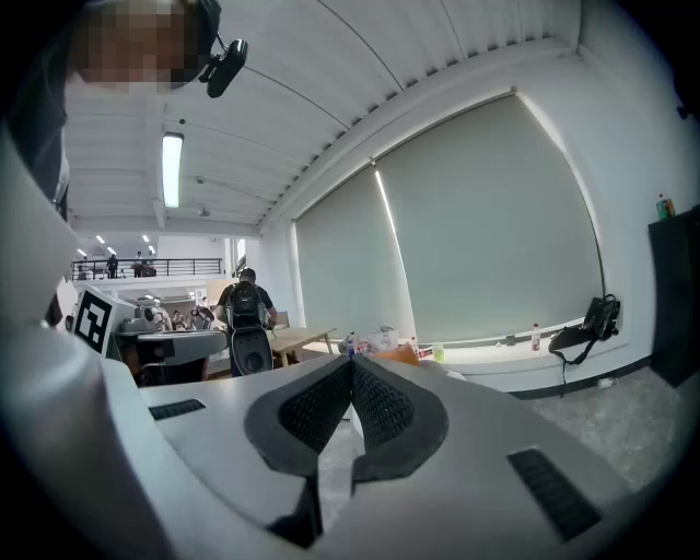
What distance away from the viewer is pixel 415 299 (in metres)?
1.533

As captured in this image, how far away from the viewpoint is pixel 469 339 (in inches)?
47.28

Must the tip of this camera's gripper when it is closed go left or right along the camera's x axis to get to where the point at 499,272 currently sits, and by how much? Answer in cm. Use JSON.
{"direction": "right", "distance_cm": 116.0}

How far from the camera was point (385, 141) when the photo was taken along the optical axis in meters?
1.499

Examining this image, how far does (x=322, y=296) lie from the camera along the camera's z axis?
7.982 ft

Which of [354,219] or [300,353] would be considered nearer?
[354,219]

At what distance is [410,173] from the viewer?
1.488m

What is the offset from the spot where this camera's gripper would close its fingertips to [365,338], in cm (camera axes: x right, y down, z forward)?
(15.0, 67.7, 162.5)

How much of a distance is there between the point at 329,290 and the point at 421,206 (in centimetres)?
159.0

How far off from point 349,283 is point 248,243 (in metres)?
3.628

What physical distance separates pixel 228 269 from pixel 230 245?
44.99 inches

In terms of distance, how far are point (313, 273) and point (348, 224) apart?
975mm

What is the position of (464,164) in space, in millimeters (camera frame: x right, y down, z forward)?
(991, -955, 1150)

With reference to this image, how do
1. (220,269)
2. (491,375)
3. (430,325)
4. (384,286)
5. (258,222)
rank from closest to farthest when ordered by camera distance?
(491,375) → (430,325) → (384,286) → (258,222) → (220,269)

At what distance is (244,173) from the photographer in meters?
1.865

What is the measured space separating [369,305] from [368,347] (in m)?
0.476

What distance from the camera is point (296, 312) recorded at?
2.570 metres

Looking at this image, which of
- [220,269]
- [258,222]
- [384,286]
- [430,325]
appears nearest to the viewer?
[430,325]

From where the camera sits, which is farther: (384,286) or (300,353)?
(300,353)

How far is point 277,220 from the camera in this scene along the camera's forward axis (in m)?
2.945

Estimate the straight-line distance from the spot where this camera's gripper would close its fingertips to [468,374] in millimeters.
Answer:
1472

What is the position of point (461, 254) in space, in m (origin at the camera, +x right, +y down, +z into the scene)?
(0.915, -0.149, 1.248)

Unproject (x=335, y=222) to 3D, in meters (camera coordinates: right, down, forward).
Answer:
(-0.241, -0.681, 2.212)

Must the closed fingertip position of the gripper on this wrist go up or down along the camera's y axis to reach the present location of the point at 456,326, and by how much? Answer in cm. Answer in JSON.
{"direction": "down", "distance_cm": 42.8}

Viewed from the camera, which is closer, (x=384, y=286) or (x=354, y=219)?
(x=384, y=286)

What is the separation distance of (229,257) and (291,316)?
20.845ft

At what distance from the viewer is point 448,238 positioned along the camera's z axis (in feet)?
4.293
